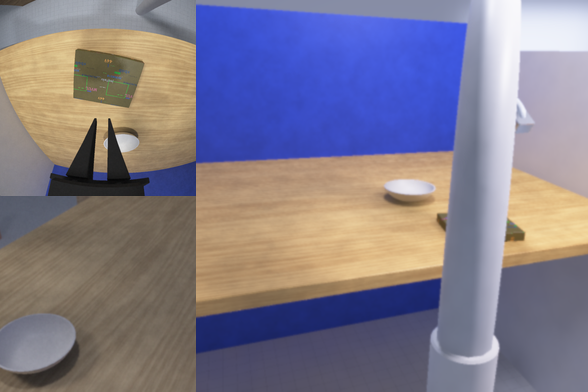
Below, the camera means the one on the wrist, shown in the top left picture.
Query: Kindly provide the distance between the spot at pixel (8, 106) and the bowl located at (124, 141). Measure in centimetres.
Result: ~55.2 cm
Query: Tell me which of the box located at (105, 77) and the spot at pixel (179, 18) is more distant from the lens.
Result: The spot at pixel (179, 18)
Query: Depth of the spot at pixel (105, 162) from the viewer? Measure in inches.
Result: ~22.8 in
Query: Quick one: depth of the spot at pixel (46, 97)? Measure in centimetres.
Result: ~33.8 cm
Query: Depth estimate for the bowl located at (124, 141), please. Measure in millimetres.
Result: ~416 mm
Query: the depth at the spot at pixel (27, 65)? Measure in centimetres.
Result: ~27.9 cm
